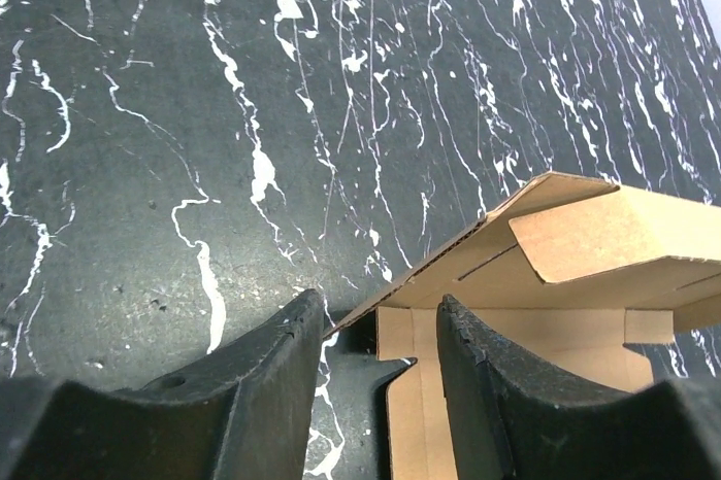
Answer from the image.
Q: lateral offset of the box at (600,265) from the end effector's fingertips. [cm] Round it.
That's 7 cm right.
